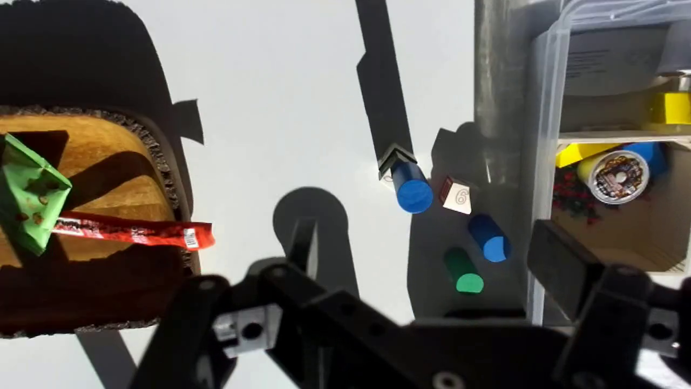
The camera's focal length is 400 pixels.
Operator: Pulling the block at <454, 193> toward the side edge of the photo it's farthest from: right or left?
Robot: left
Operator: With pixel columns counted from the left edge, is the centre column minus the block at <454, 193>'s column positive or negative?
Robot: negative
